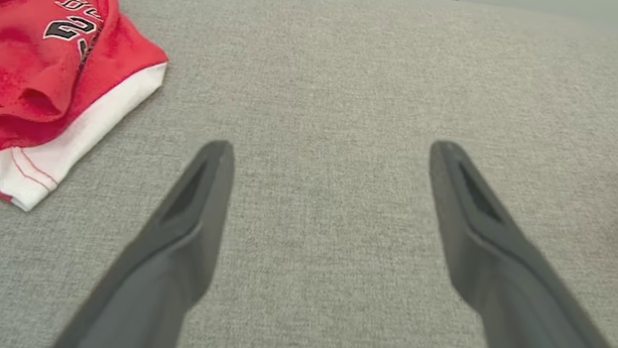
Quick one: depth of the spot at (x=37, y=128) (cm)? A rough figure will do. It's 23 centimeters away.
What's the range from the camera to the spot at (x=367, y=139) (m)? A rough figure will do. Roughly 0.27 meters from the viewpoint.
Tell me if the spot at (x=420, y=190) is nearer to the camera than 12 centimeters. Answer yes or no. No.
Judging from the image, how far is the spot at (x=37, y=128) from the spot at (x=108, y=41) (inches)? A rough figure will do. Best guess: 3 inches.
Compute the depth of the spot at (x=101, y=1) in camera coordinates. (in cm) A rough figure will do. It's 32 centimeters away.
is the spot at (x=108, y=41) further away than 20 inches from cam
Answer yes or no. No.
